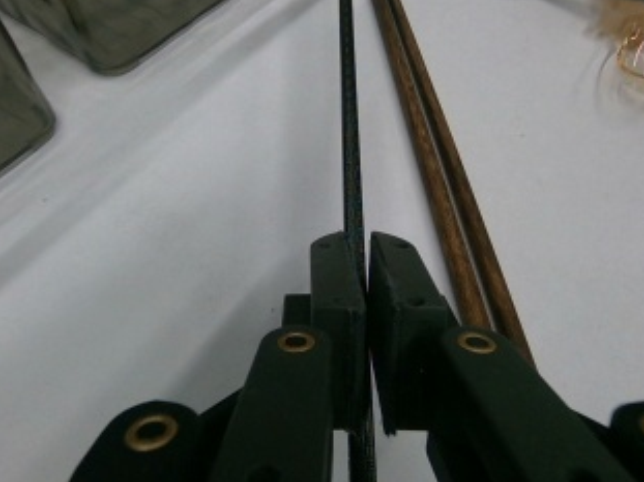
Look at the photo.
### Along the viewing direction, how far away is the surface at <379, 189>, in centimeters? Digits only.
15.4

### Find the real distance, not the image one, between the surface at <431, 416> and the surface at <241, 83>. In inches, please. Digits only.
5.5

